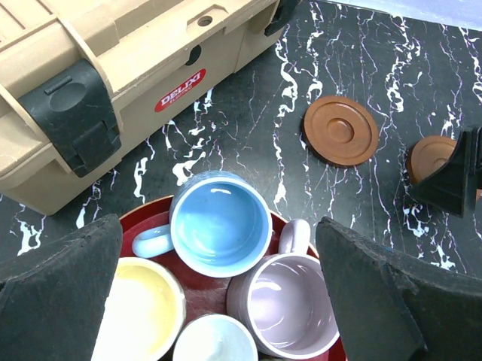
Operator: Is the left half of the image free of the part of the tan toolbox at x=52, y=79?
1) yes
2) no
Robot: 2
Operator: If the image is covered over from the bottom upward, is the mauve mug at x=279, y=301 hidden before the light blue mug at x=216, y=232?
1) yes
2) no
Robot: 1
